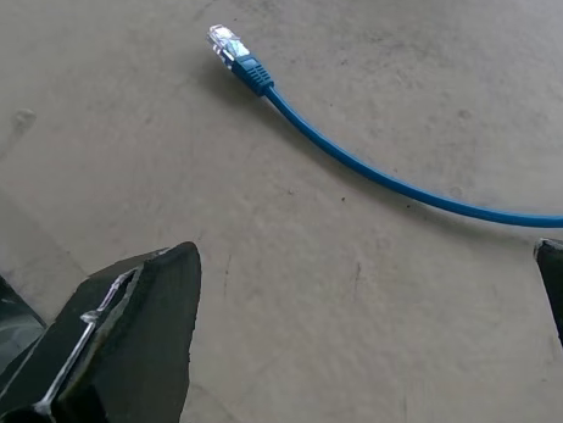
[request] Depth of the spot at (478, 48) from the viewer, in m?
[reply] 0.227 m, roughly.
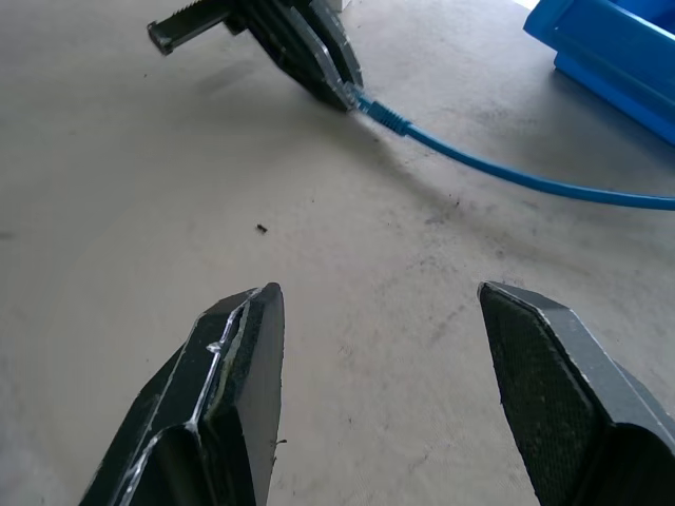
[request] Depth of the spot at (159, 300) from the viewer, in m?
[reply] 0.153 m, roughly.
